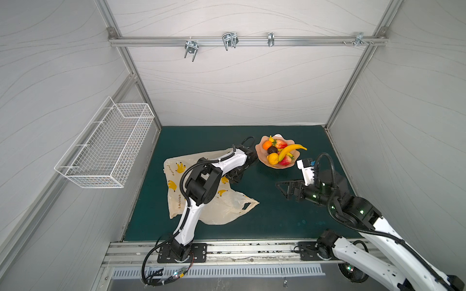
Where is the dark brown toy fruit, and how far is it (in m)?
(272, 149), 1.055 m
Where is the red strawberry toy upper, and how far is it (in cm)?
(280, 144), 104.2 cm
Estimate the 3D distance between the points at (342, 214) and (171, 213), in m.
0.654
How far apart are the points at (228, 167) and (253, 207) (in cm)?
35.4
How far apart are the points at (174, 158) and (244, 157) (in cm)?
44.8
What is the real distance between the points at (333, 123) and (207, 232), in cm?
106.3
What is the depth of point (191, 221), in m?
0.605
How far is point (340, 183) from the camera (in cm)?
48.9
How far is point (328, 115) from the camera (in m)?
1.233
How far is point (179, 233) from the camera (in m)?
0.631
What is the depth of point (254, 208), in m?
0.859
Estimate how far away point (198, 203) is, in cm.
56.6
